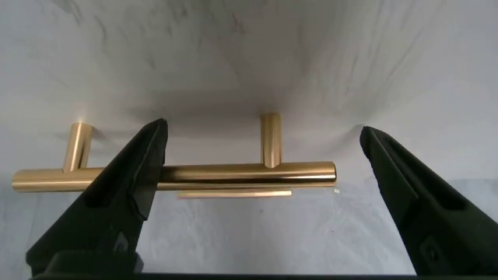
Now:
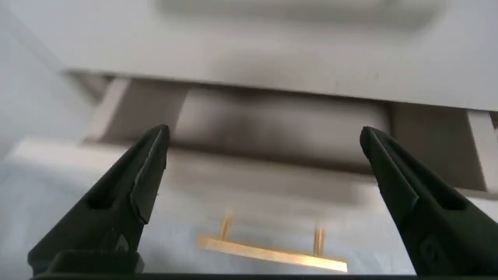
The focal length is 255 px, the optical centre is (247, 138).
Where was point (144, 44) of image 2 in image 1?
out of view
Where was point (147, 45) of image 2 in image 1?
out of view
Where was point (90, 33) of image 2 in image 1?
out of view
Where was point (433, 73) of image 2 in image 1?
out of view
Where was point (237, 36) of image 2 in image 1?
out of view
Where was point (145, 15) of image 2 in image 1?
out of view
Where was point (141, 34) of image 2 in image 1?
out of view
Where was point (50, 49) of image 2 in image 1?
out of view
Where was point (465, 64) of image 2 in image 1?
out of view
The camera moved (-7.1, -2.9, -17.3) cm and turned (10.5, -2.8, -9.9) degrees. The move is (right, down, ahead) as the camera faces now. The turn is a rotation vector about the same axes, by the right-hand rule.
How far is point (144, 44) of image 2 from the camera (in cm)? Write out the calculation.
Same point in image 1: out of view, so can't triangulate
Depth ≈ 17.6 cm
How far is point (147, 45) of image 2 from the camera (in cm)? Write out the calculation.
Same point in image 1: out of view, so can't triangulate
Depth ≈ 17.6 cm
